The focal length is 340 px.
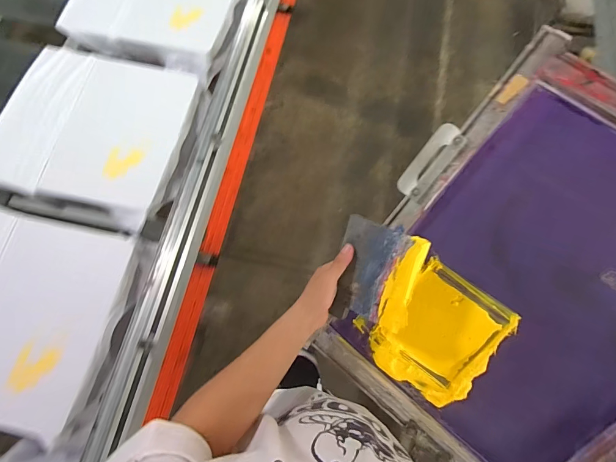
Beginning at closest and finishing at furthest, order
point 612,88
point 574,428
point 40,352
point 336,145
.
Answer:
point 612,88 → point 574,428 → point 40,352 → point 336,145

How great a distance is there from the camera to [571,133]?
49.8 cm

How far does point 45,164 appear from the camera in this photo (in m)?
0.829

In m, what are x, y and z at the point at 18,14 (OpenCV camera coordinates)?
(-0.903, -0.675, 1.067)

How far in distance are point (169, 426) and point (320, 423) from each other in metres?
0.183

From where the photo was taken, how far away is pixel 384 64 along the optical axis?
201.6 cm

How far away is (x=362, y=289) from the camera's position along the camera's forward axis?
53.6 cm

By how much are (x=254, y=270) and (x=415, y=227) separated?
113.8 cm

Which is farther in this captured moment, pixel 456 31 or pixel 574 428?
pixel 456 31

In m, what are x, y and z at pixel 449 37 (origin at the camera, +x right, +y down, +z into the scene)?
(0.863, -1.180, 2.089)

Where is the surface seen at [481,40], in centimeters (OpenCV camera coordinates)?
(103.2, -113.0, 203.4)

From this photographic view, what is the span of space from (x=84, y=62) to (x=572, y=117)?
1.113 meters

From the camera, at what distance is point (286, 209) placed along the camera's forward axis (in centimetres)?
170.0

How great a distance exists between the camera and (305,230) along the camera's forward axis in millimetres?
1684

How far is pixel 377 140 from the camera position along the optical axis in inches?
71.57

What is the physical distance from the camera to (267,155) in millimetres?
1793

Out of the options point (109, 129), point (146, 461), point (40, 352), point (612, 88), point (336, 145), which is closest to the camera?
point (146, 461)

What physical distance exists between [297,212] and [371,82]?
0.903 metres

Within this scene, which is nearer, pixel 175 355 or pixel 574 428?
pixel 574 428

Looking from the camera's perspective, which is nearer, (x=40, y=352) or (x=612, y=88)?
(x=612, y=88)

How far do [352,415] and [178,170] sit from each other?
28.13 inches

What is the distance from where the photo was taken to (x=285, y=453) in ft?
1.170

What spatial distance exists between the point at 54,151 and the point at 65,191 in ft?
0.373
